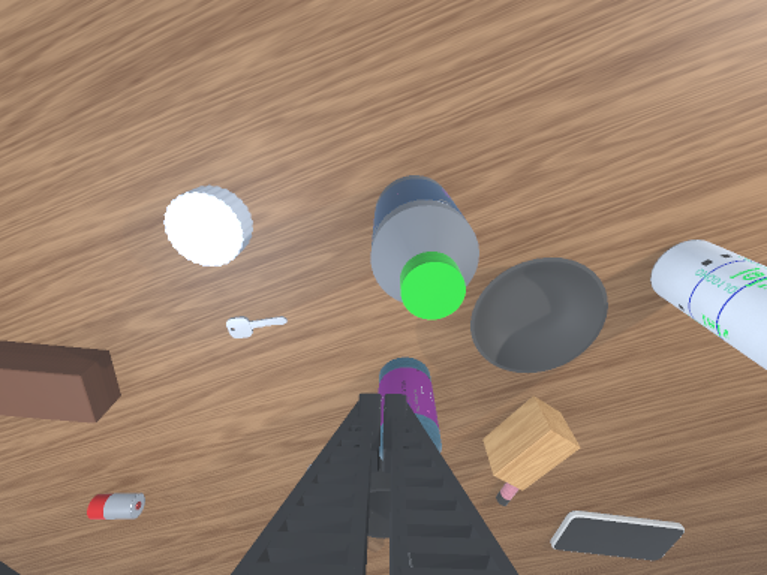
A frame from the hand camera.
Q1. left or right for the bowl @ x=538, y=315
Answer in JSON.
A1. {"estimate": "right"}

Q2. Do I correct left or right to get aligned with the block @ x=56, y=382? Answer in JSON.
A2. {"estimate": "left"}

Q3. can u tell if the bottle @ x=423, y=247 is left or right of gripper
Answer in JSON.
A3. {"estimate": "right"}

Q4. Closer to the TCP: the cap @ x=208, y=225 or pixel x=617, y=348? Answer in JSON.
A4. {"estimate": "cap @ x=208, y=225"}

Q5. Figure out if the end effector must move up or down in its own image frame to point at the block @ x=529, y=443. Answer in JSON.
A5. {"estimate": "down"}

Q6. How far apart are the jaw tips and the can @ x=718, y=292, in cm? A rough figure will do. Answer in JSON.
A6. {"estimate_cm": 27}

